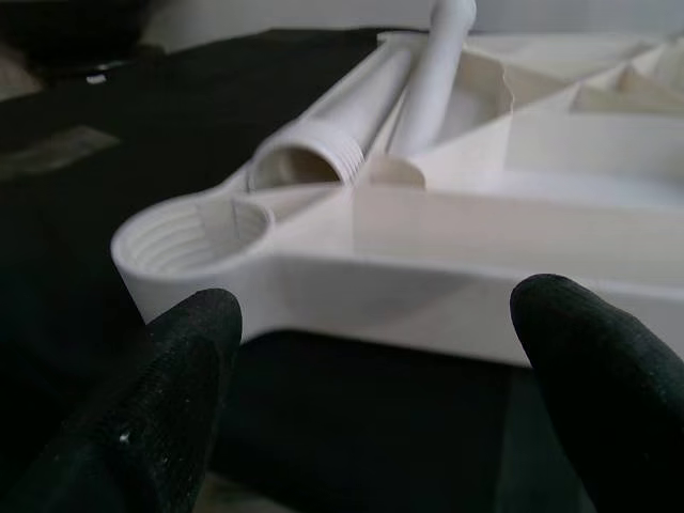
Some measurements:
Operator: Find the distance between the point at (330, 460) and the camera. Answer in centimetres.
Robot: About 12.1 centimetres
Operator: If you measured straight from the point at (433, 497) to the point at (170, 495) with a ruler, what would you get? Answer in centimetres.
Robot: About 7.3 centimetres
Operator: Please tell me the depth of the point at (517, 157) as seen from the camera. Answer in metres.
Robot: About 0.247 metres
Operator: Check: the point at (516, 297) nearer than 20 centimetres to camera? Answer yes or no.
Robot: Yes
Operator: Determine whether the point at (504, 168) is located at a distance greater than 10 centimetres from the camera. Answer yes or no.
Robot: Yes
